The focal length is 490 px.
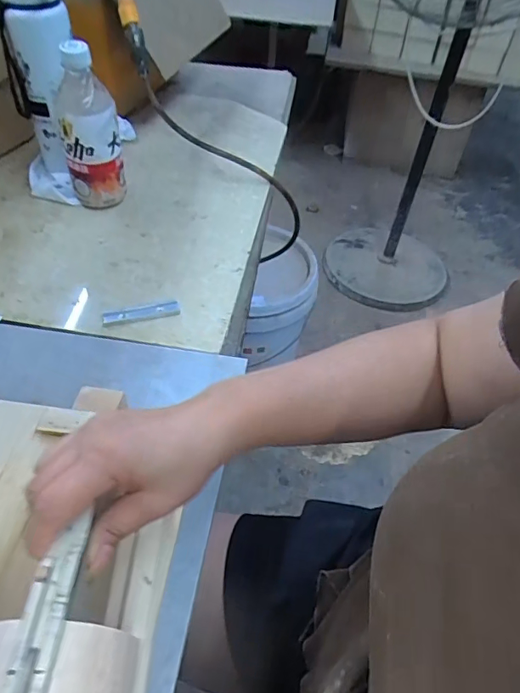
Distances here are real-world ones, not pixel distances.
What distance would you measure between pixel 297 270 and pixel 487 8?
88.0 centimetres

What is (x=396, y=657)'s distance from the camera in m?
0.201

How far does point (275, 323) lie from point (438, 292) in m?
0.859

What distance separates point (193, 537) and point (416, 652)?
0.208m

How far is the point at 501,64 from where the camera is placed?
2.102 m

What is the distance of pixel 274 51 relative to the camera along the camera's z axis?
5.666 ft

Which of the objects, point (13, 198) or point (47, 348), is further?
point (13, 198)

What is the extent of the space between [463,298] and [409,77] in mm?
960

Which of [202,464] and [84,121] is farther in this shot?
[84,121]

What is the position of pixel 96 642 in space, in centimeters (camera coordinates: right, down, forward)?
(-7.6, 13.7, 22.9)

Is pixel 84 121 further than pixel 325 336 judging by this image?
No

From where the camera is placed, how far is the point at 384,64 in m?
2.016

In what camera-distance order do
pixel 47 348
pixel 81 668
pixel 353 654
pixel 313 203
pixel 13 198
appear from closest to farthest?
pixel 81 668 < pixel 353 654 < pixel 47 348 < pixel 13 198 < pixel 313 203

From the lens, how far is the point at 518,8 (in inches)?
50.91

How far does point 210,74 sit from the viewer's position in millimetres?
957

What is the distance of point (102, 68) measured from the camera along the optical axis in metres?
0.717

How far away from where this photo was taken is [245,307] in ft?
1.924

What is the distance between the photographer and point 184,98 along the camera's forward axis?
2.955 ft

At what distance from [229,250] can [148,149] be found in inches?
11.05

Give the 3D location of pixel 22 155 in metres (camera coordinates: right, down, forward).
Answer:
(-0.330, -0.265, 0.686)

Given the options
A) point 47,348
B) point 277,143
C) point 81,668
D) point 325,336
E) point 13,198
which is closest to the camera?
point 81,668

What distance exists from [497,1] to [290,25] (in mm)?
614

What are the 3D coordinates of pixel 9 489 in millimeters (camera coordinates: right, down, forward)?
(-179, 103, 354)
